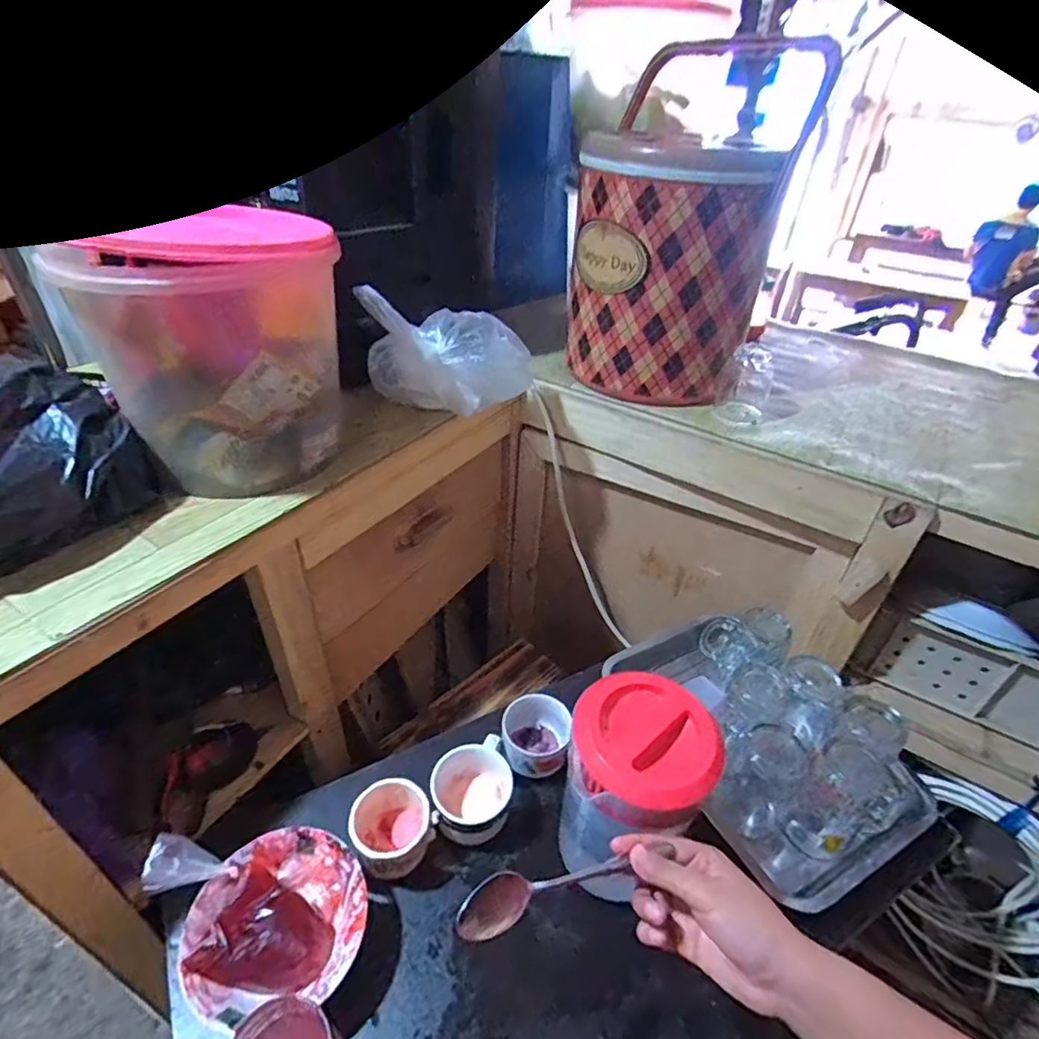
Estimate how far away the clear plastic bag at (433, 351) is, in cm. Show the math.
Opposite edges: (354, 289), (530, 387)
Physical size ≈ 26.1 cm
Apparent size = √((530 - 354)² + (387 - 289)²) = 201 px
Focal length ≈ 570 px
Depth = focal length × physical size / apparent size = 570 × 26.1 / 201 = 74.0 cm
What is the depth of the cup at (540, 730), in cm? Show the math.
Opposite edges: (535, 693), (535, 779)
Physical size ≈ 10.3 cm
Apparent size = 779 - 693 = 86 px
Depth = focal length × physical size / apparent size = 570 × 10.3 / 86 = 68.3 cm
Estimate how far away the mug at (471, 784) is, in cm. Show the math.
Opposite edges: (471, 743), (471, 847)
Physical size ≈ 11.4 cm
Apparent size = 847 - 743 = 104 px
Depth = focal length × physical size / apparent size = 570 × 11.4 / 104 = 62.5 cm
